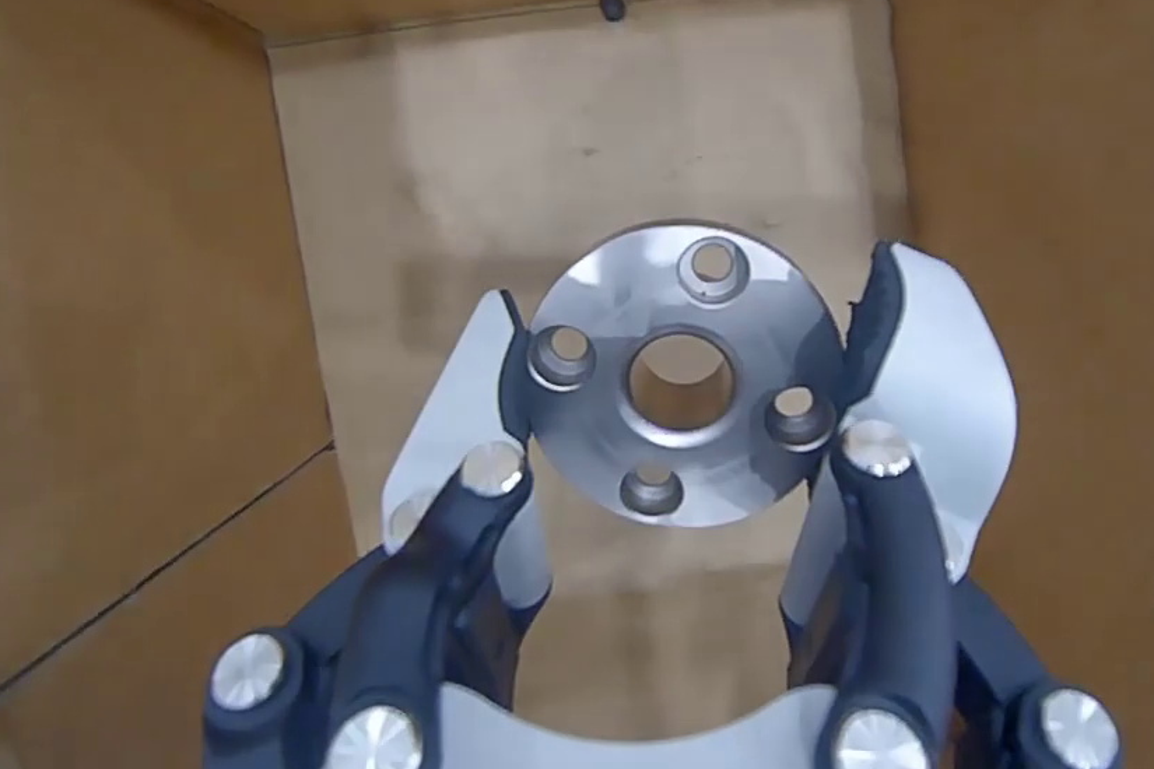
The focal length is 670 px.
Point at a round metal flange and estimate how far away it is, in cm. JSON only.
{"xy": [732, 446], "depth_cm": 11.9}
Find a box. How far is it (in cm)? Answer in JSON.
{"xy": [204, 51], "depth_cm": 19.1}
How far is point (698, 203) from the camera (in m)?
0.237
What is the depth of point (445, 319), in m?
0.239
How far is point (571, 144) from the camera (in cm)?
23.3
